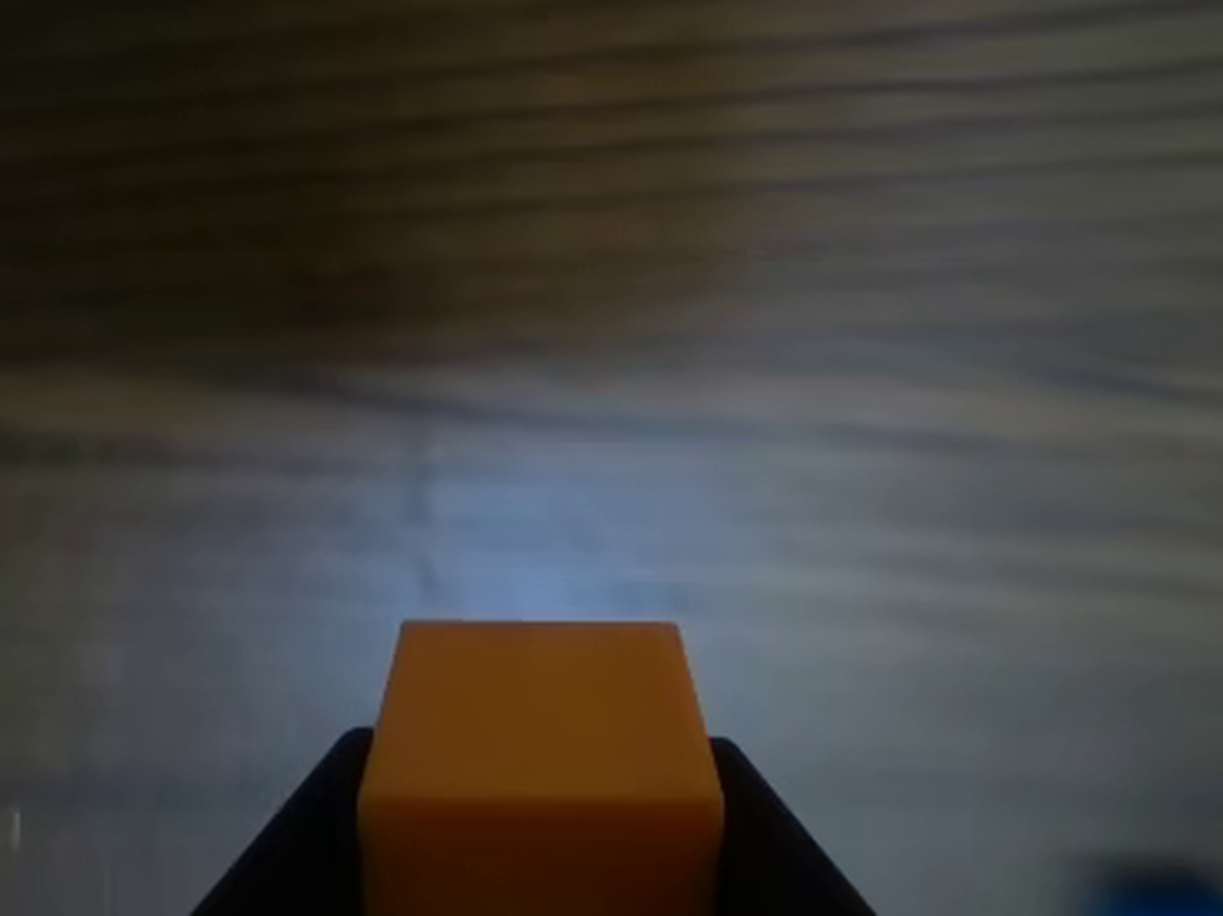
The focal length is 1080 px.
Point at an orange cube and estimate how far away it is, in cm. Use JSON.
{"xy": [537, 798], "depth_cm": 7.8}
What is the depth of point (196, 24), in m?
0.161
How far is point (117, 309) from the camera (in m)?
0.171
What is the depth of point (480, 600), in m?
0.185
